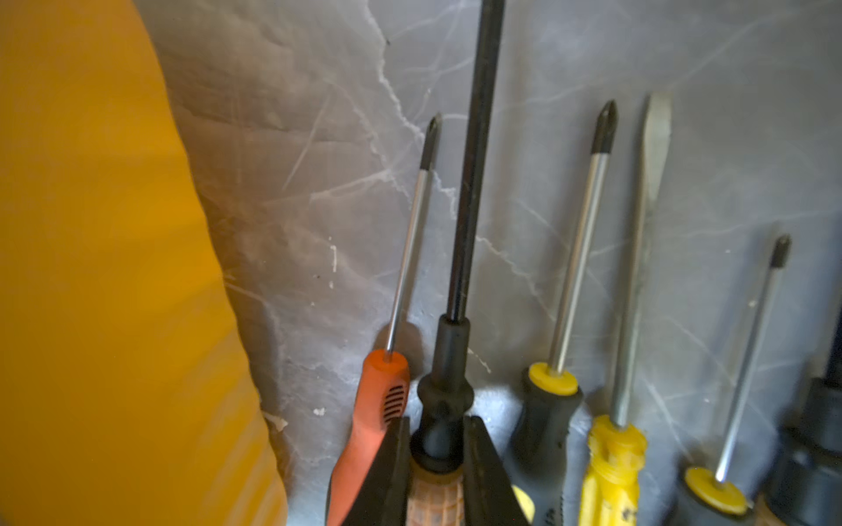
The screwdriver at (384, 378), left of the hand or right of it?
=> left
How far to go forward till I'm level with the screwdriver at (384, 378)?
=> 0.6cm
